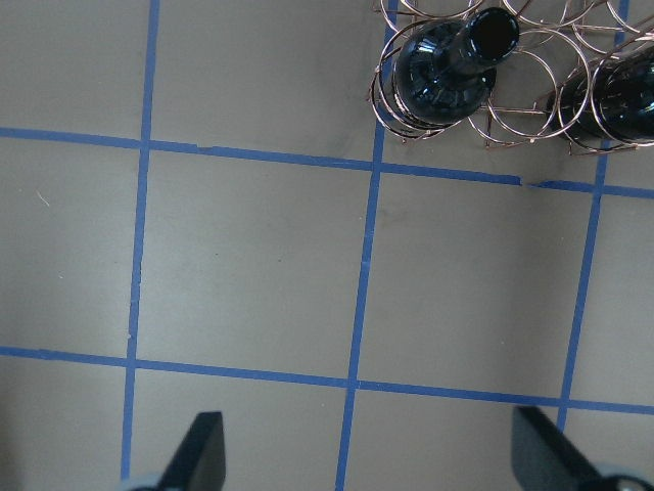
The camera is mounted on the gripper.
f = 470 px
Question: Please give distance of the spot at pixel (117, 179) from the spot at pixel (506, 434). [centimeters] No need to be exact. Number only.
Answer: 51

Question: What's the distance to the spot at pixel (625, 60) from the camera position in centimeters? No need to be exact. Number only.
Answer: 37

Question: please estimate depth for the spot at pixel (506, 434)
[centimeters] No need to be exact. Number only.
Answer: 53

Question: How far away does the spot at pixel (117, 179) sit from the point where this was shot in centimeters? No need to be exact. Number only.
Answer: 50

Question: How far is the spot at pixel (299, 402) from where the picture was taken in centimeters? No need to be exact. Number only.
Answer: 53

